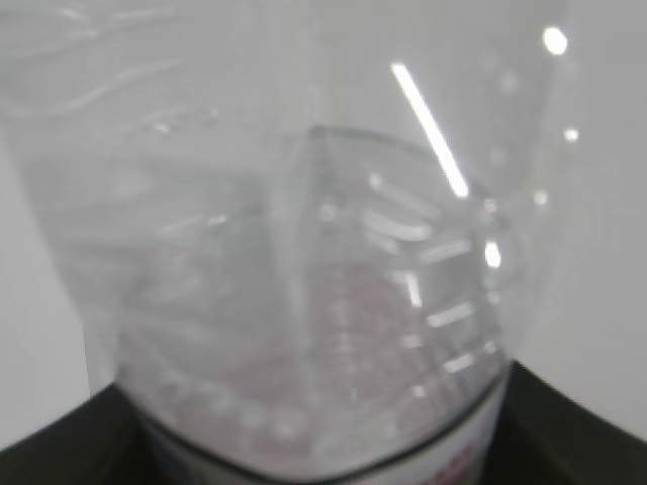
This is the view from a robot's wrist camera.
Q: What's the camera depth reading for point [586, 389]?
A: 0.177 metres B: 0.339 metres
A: B: 0.339 metres
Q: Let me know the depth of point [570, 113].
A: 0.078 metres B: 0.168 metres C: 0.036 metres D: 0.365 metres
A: D: 0.365 metres
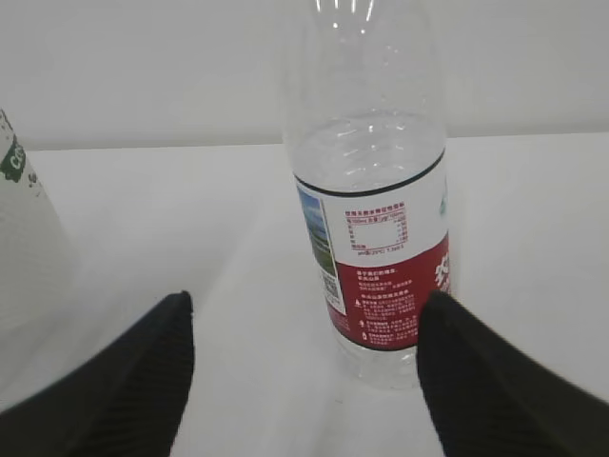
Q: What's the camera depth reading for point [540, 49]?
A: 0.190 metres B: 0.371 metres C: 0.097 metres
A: B: 0.371 metres
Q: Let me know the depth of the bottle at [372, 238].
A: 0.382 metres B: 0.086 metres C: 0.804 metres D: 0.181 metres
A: D: 0.181 metres
